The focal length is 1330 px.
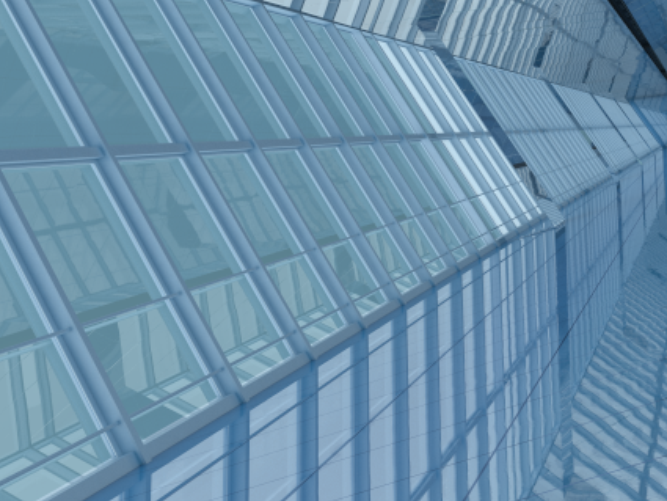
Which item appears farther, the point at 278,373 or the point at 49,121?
the point at 49,121

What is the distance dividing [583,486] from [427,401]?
3.27m

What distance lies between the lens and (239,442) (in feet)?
29.8

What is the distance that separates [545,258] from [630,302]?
7.80 metres

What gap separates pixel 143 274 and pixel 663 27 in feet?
51.4

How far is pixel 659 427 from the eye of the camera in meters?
5.10

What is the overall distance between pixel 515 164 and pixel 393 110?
1326 centimetres

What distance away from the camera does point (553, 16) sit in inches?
1072

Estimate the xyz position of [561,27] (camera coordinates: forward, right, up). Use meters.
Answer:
(30.23, 5.13, 4.76)

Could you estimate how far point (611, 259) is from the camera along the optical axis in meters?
13.3

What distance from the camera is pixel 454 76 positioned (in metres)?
25.9

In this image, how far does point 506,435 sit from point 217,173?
25.6 metres

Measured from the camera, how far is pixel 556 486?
4.80 metres

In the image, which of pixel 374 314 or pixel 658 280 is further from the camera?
pixel 374 314

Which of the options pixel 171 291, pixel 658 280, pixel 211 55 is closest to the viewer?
pixel 658 280

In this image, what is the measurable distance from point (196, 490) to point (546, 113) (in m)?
37.6

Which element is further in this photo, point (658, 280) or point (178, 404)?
point (178, 404)

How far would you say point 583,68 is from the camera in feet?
163

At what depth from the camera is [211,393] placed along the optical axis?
1234 inches

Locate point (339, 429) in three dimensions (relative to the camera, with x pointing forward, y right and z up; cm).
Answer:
(803, 4, -91)

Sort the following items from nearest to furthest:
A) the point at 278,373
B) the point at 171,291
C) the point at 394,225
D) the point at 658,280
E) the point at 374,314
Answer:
the point at 658,280
the point at 171,291
the point at 278,373
the point at 374,314
the point at 394,225

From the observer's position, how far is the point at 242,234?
536 inches

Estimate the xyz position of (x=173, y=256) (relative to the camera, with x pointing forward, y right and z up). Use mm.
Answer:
(31615, -3535, -57)
